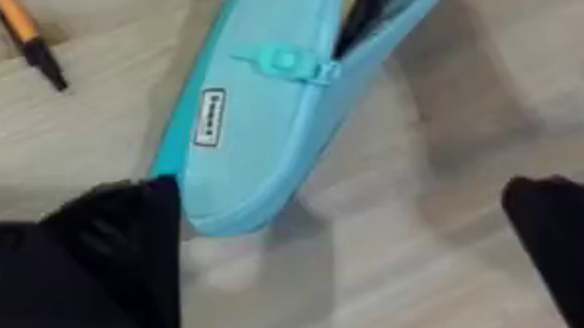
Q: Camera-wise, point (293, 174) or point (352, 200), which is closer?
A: Point (293, 174)
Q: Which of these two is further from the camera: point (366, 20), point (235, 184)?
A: Point (366, 20)
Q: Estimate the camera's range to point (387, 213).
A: Roughly 46.5 centimeters
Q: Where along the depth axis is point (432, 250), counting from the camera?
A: Roughly 47.4 centimeters
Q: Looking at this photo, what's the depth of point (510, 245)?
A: Roughly 49.6 centimeters
